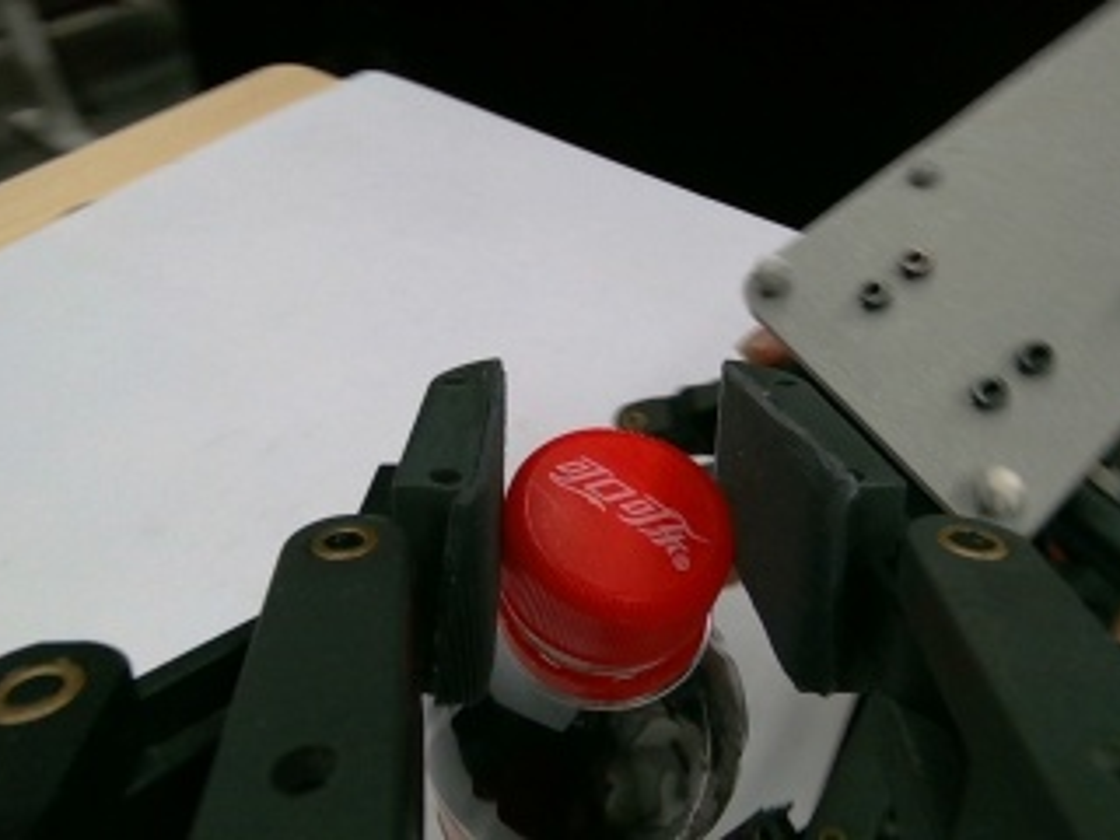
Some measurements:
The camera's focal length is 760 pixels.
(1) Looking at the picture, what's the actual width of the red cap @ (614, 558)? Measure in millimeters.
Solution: About 25mm
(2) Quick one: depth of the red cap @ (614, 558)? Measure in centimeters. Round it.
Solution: About 9cm
